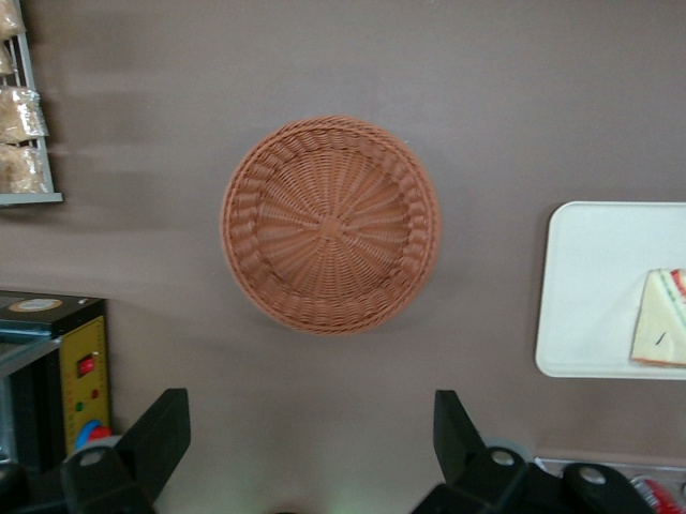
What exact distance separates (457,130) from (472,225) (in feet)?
0.443

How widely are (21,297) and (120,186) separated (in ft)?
0.736

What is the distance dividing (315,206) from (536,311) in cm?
36.3

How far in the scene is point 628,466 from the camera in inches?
26.11

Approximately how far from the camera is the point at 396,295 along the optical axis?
22.65 inches

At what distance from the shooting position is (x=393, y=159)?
541mm

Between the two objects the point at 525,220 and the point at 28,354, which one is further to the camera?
the point at 525,220

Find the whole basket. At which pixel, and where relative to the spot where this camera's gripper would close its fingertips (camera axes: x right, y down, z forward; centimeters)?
(330, 225), offset (-1.0, -10.5, 42.8)

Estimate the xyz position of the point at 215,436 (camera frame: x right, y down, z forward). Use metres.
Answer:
(-0.215, 0.287, 0.684)

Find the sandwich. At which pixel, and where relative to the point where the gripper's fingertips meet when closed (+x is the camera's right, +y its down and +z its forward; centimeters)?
(662, 333), offset (48.4, 5.3, 45.2)

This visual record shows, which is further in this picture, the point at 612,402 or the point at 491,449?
the point at 612,402

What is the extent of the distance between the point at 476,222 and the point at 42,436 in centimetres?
65.8

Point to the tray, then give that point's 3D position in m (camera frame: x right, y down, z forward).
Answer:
(599,289), at (0.373, 0.040, 0.608)

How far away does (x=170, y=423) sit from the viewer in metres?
0.133

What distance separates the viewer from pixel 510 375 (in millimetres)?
642

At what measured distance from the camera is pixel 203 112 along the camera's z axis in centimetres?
58.2

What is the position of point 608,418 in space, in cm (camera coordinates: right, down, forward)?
(41.3, 24.5, 64.9)

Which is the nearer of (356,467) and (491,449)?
(491,449)

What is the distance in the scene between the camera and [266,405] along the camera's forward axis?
2.195 feet

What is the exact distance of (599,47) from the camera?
547mm
